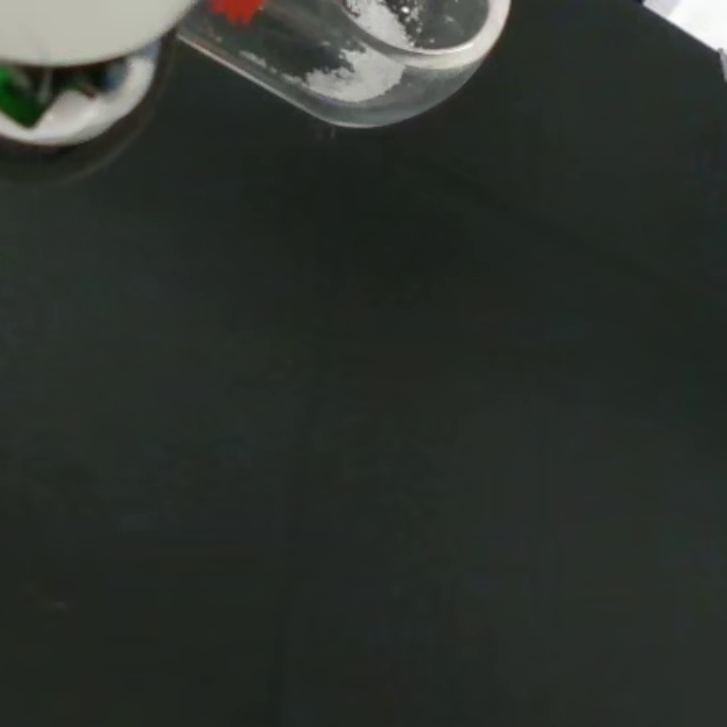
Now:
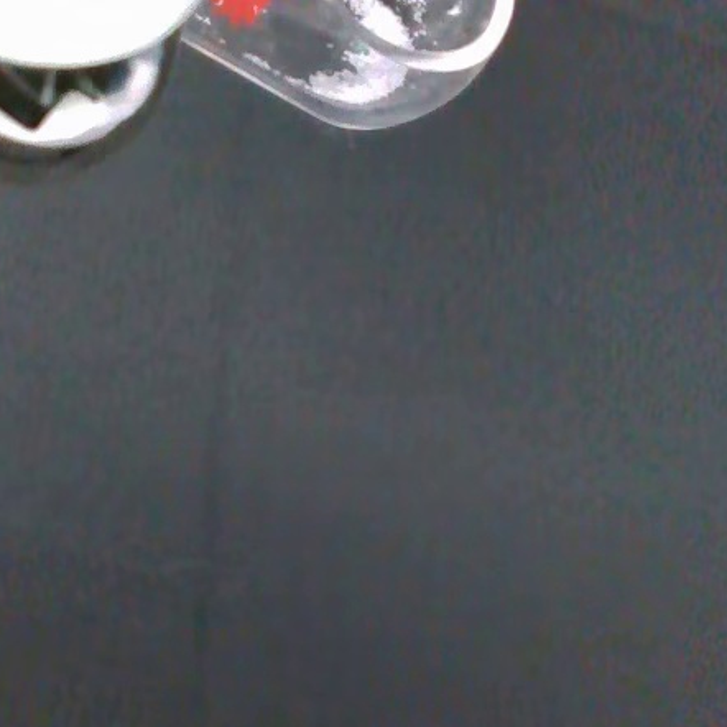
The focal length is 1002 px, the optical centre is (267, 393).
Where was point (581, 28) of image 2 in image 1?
[560, 248]
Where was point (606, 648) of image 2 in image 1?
[541, 658]
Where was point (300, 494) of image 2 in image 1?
[357, 526]
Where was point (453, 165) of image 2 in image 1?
[467, 330]
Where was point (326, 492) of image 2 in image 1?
[373, 528]
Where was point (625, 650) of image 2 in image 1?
[553, 661]
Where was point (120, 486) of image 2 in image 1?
[250, 502]
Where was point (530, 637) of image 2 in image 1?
[493, 641]
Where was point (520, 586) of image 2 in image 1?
[489, 609]
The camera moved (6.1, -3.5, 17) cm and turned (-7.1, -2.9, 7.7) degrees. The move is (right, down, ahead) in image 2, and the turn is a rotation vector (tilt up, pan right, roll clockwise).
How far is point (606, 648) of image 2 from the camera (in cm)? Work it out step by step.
Match in image 1: (541, 658)
Lens distortion: small
With the camera's turn undone = (541, 658) rotated by (7.1, 2.9, -7.7) degrees = (614, 490)
Shift in y = 490 - 648 = -158 px
Pixels from centre = 490 - 393 = 97 px
Depth = (focal length * move down - pixels from centre * move ahead) / shift = (1002 * (-3.5) - 97 * 17) / (-158) = (-3507 - 1649) / (-158) = -5156 / (-158) = 32.6 cm
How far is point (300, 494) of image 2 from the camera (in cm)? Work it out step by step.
Match in image 1: (357, 526)
Lens distortion: small
With the camera's turn undone = (357, 526) rotated by (7.1, 2.9, -7.7) degrees = (416, 385)
Shift in x = 416 - 300 = 116 px
Pixels from centre = 416 - 267 = 149 px
Depth = (focal length * move right - pixels from centre * move ahead) / shift = (1002 * 6.1 - 149 * 17) / 116 = (6112.2 - 2533) / 116 = 3579.2 / 116 = 30.9 cm
